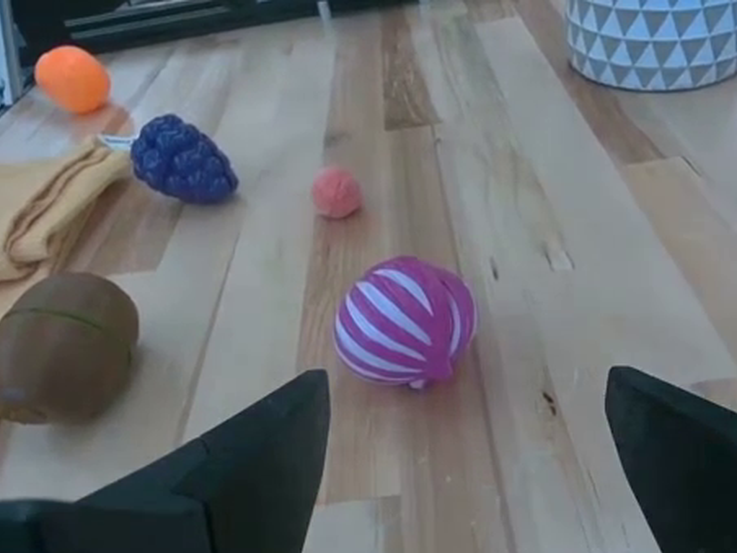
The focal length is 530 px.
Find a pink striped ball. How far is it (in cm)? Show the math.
Position in the image: (405, 320)
Edges: (342, 297), (466, 349)
Size in pixels = √((466 − 342)² + (349 − 297)²) = 134 px
True size ≈ 4.9 cm
Distance from the camera = focal length × true size ÷ size in pixels = 530 × 4.9 ÷ 134 = 19.4 cm
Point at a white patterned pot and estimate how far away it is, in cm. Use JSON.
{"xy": [662, 36], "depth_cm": 32.6}
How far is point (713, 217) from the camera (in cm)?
26.1
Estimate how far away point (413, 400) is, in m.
0.210
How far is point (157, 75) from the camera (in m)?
0.515
